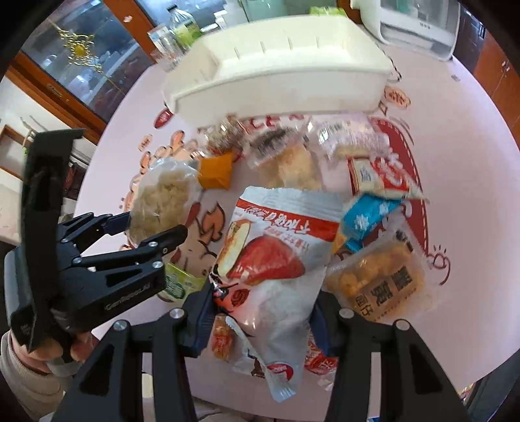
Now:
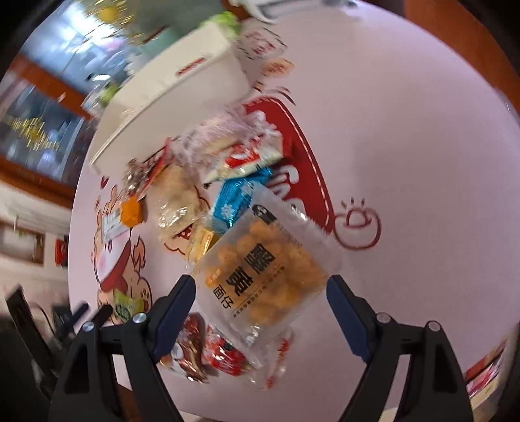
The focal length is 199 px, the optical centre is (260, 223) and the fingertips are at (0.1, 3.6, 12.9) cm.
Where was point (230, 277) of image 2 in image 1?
[374, 288]
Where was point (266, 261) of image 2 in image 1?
[406, 282]
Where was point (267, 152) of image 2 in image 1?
[415, 190]
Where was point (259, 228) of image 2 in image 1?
[403, 253]
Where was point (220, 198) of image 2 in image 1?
[356, 207]
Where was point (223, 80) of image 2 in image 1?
[370, 90]
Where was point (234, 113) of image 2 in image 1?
[373, 127]
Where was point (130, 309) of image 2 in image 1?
[188, 287]
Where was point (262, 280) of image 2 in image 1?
[399, 297]
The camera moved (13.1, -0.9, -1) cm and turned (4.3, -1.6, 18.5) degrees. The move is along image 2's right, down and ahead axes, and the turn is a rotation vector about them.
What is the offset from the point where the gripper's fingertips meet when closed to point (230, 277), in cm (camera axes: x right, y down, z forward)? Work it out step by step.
In image 1: (374, 288)
Lens distortion: too large to triangulate
Estimated depth: about 13.8 cm
Right of the camera: about -2.2 cm
Down from the camera: about 3.9 cm
Offset = (right, down, depth) - fingertips = (-2.2, 3.9, 13.8) - (0.1, 3.6, 12.9) = (-2.3, 0.3, 0.9) cm
Between the fingers? maybe
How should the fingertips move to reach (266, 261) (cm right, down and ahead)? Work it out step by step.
In image 1: (406, 282)
Lens distortion: too large to triangulate
Estimated depth: about 13.1 cm
Right of the camera = (x - centre x) * depth / focal length = (266 - 260) * 13.1 / 199 = 0.4 cm
Down from the camera = (y - centre y) * depth / focal length = (261 - 223) * 13.1 / 199 = 2.5 cm
Offset = (right, down, depth) - fingertips = (0.4, 2.5, 13.1) - (0.1, 3.6, 12.9) = (0.3, -1.1, 0.2) cm
Between the fingers? yes
